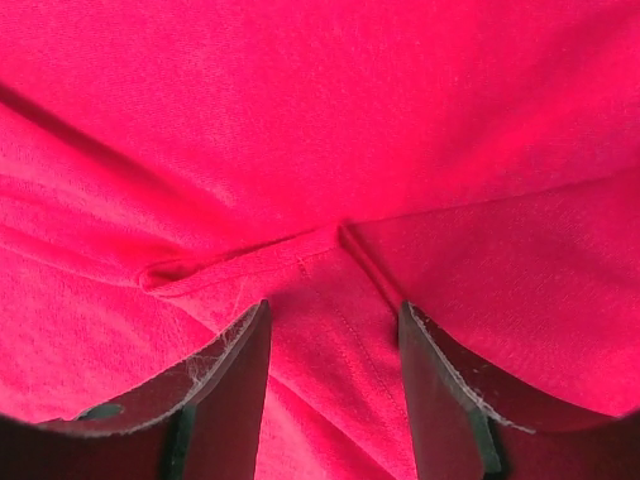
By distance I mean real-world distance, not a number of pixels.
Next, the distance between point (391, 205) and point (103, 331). Around 120 mm.
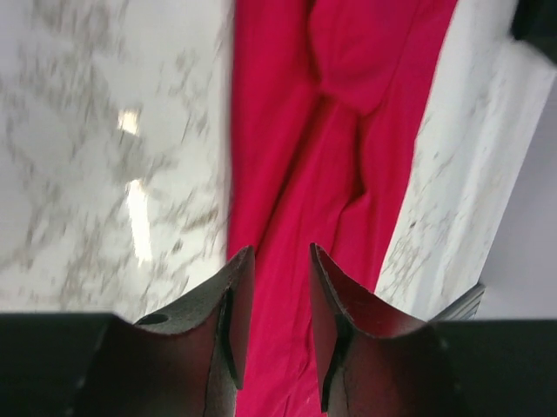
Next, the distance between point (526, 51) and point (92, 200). Around 532 mm.
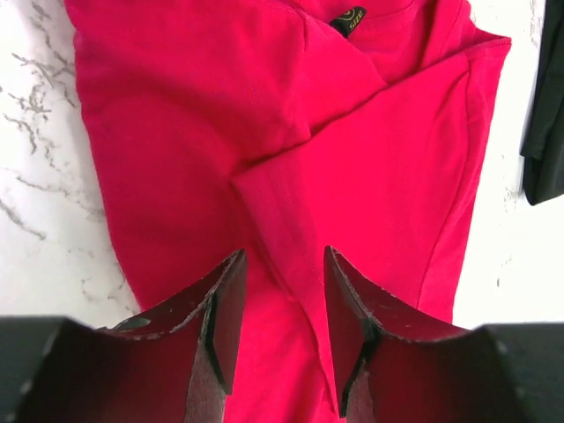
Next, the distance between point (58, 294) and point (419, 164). Around 195 mm.
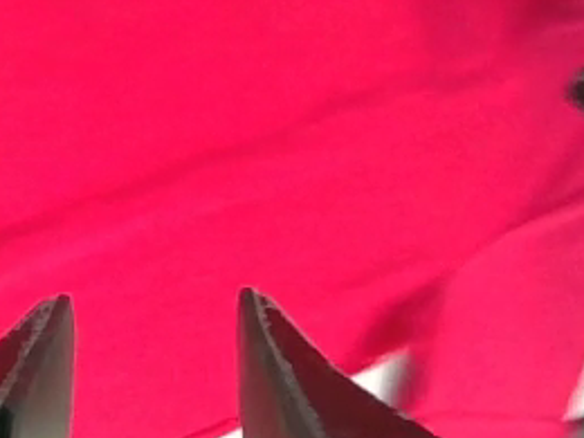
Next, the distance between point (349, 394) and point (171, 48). Around 209 mm.
